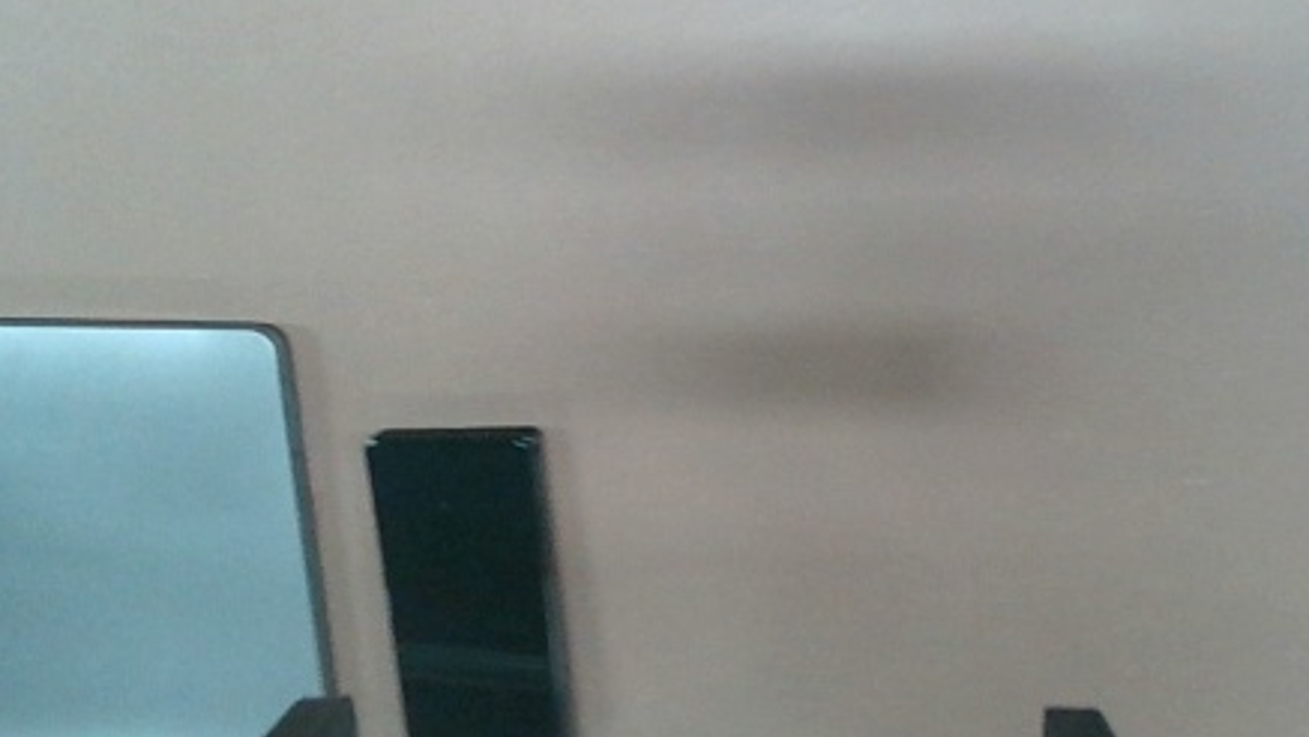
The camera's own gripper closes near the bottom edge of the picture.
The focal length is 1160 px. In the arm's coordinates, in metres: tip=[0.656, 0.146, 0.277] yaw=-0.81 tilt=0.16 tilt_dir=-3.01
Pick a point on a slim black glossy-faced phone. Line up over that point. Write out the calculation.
Slim black glossy-faced phone: at (465, 531)
Going straight down, the gripper lands at: (821, 287)
Gap right in the image ≈ -0.145 m
Gap up in the image ≈ -0.101 m
Image right, in the arm's axes = (cos(yaw), sin(yaw)) = (cos(-0.81), sin(-0.81)) = (0.689, -0.724)
Image up, in the arm's axes = (-sin(yaw), cos(yaw)) = (0.724, 0.689)
Move = gap right * image right + gap up * image up = -0.145 * (0.689, -0.724) + (-0.101) * (0.724, 0.689) = (-0.173, 0.035) m
Goal = tip + move = (0.656, 0.146) + (-0.173, 0.035) = (0.483, 0.181) m
Length of the move = sqrt((-0.173)^2 + 0.035^2) = 0.177 m
Lined up to begin with (within 0.02 m)? 0.177 >= 0.02, so no
